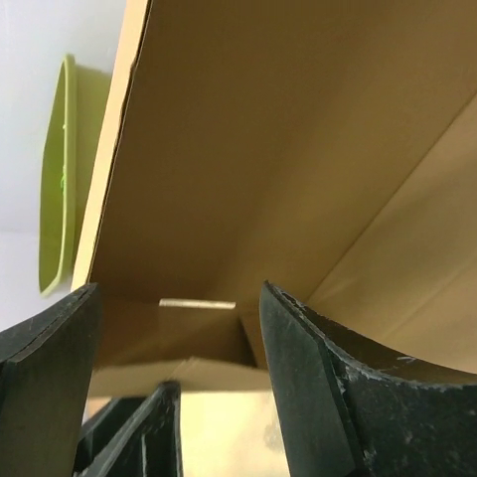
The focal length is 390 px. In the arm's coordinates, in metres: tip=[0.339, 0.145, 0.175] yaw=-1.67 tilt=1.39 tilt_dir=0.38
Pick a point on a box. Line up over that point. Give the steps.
Box: at (296, 144)
Where the gripper would land: (453, 299)
Gap right in the image ≈ -0.004 m
Gap up in the image ≈ 0.073 m
Image right, in the arm's axes = (cos(yaw), sin(yaw)) = (cos(-1.67), sin(-1.67)) = (-0.099, -0.995)
Image up, in the arm's axes = (-sin(yaw), cos(yaw)) = (0.995, -0.099)
Move = gap right * image right + gap up * image up = -0.004 * (-0.099, -0.995) + 0.073 * (0.995, -0.099) = (0.073, -0.003) m
Goal = tip + move = (0.339, 0.145) + (0.073, -0.003) = (0.412, 0.142) m
Distance to move = sqrt(0.073^2 + (-0.003)^2) = 0.073 m
Lined up before the move (within 0.02 m)? 0.073 >= 0.02, so no
